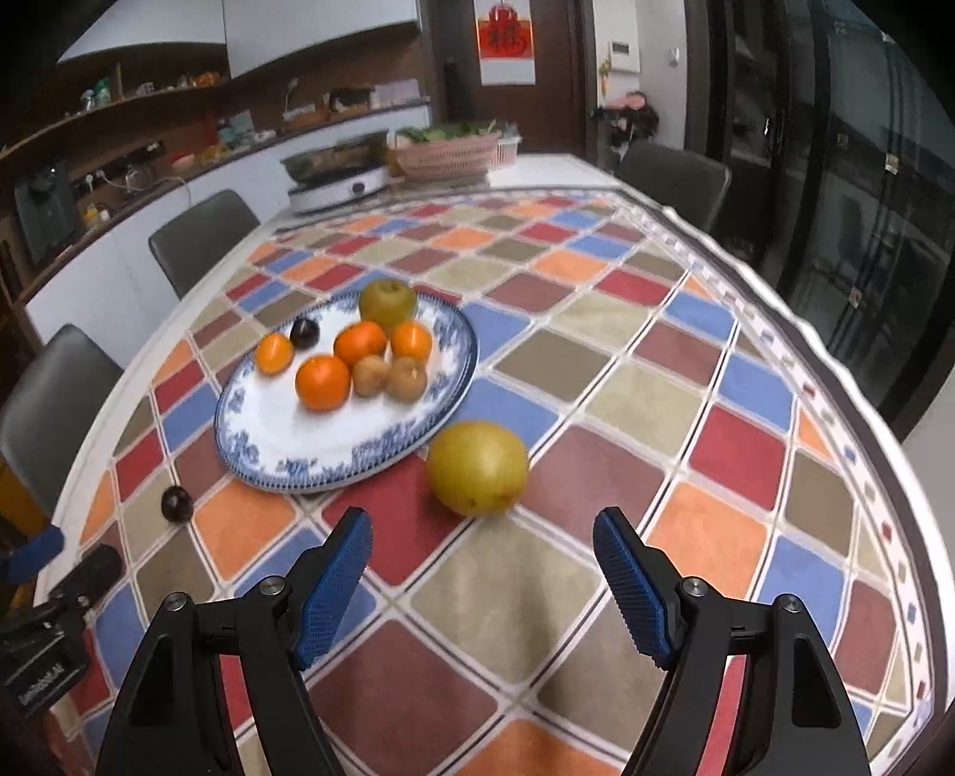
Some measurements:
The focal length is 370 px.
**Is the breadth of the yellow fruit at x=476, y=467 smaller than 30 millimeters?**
nope

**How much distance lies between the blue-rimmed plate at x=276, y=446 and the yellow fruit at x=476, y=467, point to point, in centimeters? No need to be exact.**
about 15 centimeters

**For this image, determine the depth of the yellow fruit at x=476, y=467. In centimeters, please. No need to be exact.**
about 16 centimeters

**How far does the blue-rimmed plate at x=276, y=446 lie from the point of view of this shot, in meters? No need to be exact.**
about 0.22 meters

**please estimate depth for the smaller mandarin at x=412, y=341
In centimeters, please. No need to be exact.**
about 25 centimeters

